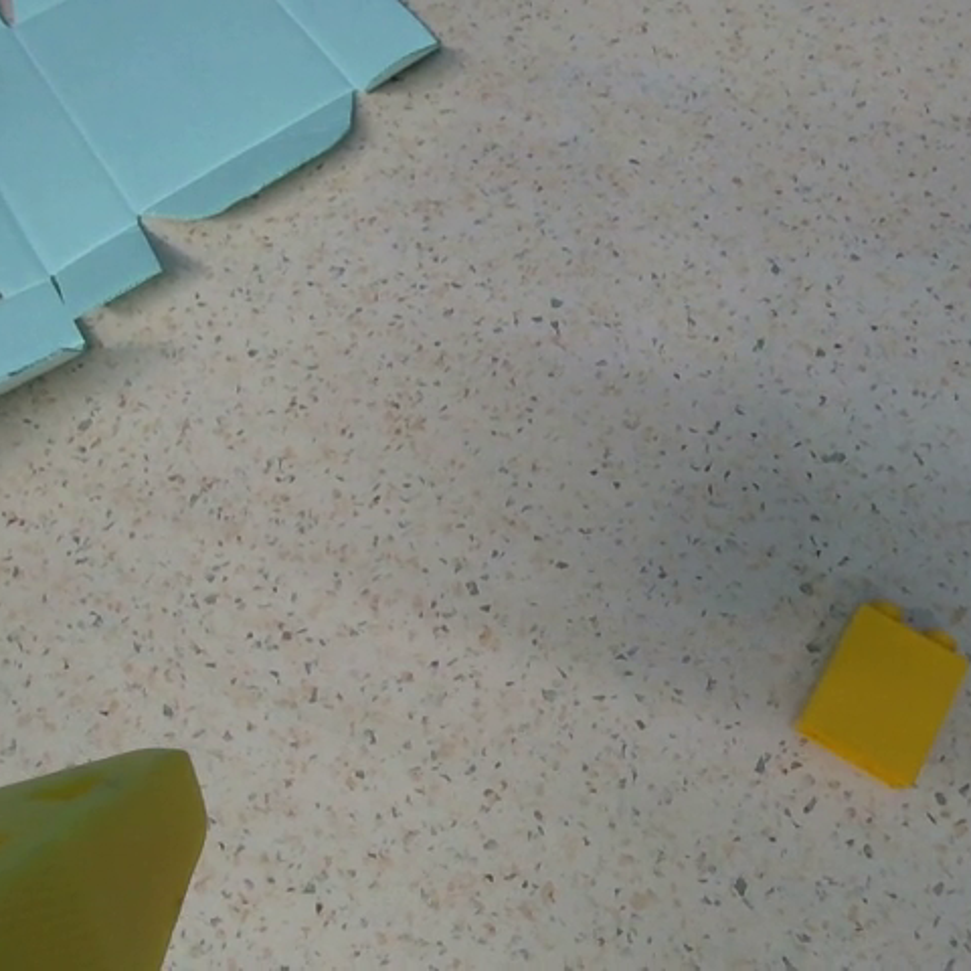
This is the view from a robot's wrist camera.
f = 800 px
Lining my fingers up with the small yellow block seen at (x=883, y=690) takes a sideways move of 8 centimeters to the right.
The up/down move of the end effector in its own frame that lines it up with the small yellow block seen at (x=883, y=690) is 7 centimeters down.
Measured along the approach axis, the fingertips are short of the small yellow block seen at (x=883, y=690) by 10 centimeters.
